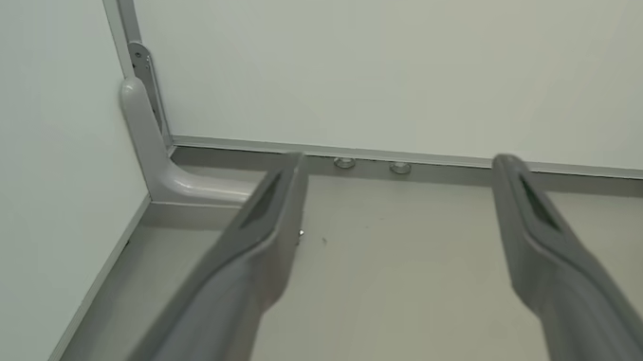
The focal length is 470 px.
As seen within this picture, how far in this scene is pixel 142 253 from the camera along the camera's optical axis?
707 mm

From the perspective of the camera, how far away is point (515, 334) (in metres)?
0.595

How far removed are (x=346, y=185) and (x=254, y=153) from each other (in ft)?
0.552

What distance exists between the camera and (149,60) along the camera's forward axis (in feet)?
2.238

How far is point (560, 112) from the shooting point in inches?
26.29

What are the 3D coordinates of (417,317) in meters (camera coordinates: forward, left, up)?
(0.619, -0.129, -0.182)

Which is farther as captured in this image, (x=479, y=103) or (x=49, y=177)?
(x=479, y=103)

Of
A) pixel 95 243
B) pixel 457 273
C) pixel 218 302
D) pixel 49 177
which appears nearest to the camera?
pixel 218 302

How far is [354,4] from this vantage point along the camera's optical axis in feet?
1.952

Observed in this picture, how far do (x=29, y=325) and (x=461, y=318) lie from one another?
0.478 metres

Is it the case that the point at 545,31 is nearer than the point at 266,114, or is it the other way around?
the point at 545,31

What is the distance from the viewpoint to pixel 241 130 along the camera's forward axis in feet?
2.477

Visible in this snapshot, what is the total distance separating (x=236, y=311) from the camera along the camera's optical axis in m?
0.076

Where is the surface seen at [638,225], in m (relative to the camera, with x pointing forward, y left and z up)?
(0.728, -0.537, -0.080)

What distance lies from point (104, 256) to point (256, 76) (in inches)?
11.95

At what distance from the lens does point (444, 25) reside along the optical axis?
597 mm

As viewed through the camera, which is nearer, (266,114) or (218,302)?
(218,302)

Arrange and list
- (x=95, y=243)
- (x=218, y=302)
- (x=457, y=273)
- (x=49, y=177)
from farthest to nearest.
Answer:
(x=457, y=273) > (x=95, y=243) > (x=49, y=177) > (x=218, y=302)

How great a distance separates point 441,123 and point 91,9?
0.479m

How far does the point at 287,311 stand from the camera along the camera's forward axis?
632mm

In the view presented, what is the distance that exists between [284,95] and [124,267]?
12.92 inches

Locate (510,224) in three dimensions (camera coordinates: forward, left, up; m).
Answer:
(0.093, -0.039, -0.009)

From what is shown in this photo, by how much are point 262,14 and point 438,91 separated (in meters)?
0.272
